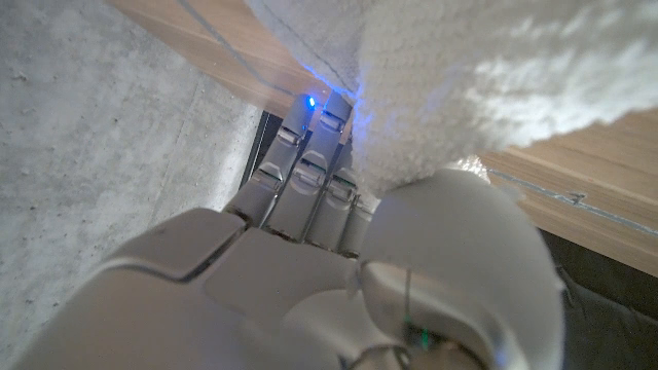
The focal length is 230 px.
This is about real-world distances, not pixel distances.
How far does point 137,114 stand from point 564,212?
707mm

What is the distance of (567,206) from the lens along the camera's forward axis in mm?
284

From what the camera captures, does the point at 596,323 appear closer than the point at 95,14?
No

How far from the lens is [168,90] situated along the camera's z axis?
45.5cm

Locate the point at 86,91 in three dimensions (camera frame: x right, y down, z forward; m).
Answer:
(-0.378, -0.144, 0.351)

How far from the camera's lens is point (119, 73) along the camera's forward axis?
1.239ft

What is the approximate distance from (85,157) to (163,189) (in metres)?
0.16

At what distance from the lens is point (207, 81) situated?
52.3cm

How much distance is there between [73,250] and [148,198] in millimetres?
139

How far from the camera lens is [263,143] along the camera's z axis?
682mm

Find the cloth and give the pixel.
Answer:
[494,71]

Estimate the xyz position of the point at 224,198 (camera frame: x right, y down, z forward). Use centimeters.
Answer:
(-34.5, 1.7, 72.7)

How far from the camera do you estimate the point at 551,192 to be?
26.2 cm

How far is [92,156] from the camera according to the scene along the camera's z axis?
1.273ft

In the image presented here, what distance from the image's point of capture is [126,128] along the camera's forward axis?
418 millimetres

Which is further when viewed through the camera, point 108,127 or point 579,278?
point 579,278

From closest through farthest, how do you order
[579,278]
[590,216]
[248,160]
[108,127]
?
[590,216] → [108,127] → [579,278] → [248,160]

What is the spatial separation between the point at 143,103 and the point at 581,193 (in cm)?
65.0
